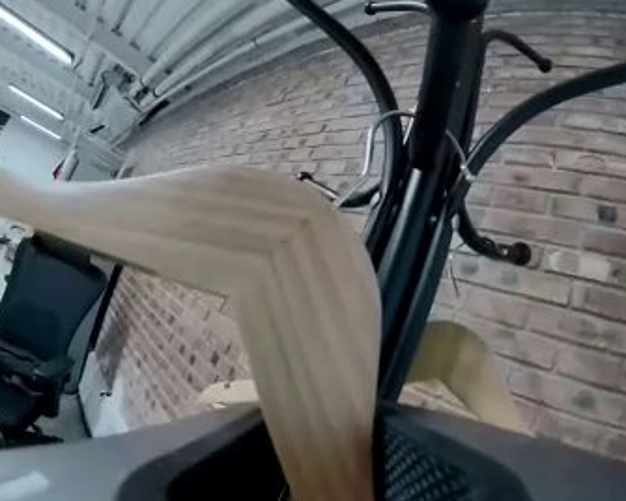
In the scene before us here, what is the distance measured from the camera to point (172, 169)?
1.722m

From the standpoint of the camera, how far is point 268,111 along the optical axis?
4.044 feet

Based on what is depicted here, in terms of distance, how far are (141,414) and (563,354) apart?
1441 millimetres

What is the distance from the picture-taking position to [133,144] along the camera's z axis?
3.132 meters

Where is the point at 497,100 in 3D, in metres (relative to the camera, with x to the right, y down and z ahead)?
(0.468, -0.394, 0.595)

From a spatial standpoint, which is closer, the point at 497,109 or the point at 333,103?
the point at 497,109

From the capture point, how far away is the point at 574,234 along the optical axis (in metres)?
0.407

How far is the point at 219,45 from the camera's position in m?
1.473

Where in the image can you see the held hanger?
(283,283)

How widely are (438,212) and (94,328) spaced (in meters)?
2.188

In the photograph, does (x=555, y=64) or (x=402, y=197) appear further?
(x=555, y=64)

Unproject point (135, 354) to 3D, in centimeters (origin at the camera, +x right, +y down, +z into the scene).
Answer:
(-86.4, 49.0, 118.9)

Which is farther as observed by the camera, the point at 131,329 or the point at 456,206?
the point at 131,329

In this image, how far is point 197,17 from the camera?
1.689m

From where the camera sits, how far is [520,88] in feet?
1.857

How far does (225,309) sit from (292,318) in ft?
2.875

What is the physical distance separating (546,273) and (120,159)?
3542 millimetres

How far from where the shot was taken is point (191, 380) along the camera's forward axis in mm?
877
